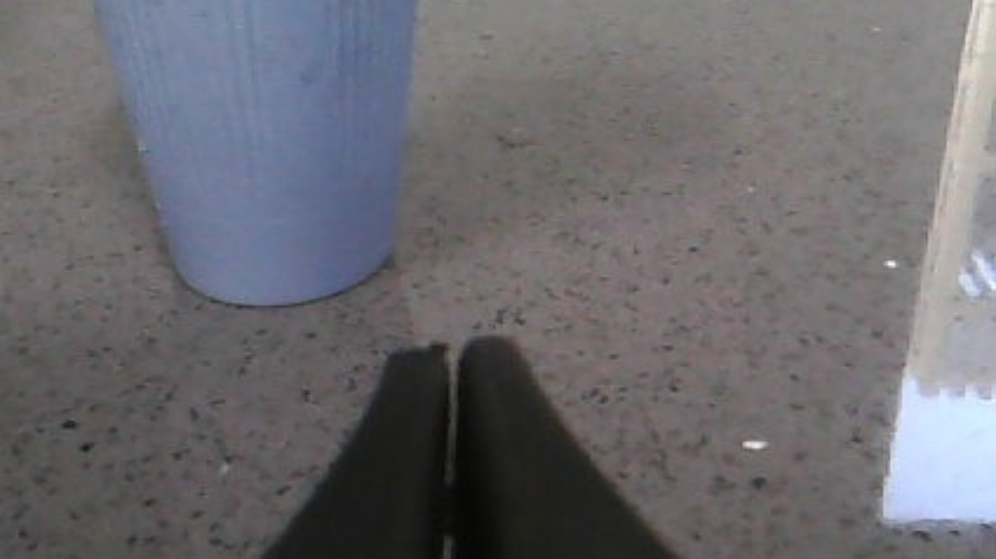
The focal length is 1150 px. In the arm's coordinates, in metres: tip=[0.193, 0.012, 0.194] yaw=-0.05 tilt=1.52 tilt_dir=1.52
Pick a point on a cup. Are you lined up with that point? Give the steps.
Cup: at (259, 38)
Spot straight below the gripper: below the picture
Gap right in the picture ≈ -0.039 m
Gap up in the picture ≈ 0.126 m
Picture right, in the arm's axes = (cos(yaw), sin(yaw)) = (cos(-0.05), sin(-0.05)) = (0.999, -0.050)
Picture up, in the arm's axes = (-sin(yaw), cos(yaw)) = (0.050, 0.999)
Move = gap right * picture right + gap up * picture up = -0.039 * (0.999, -0.050) + 0.126 * (0.050, 0.999) = (-0.033, 0.128) m
Goal = tip + move = (0.193, 0.012) + (-0.033, 0.128) = (0.160, 0.140) m
Length of the move = sqrt((-0.033)^2 + 0.128^2) = 0.132 m
Lined up (within 0.02 m)? 0.132 >= 0.02, so no
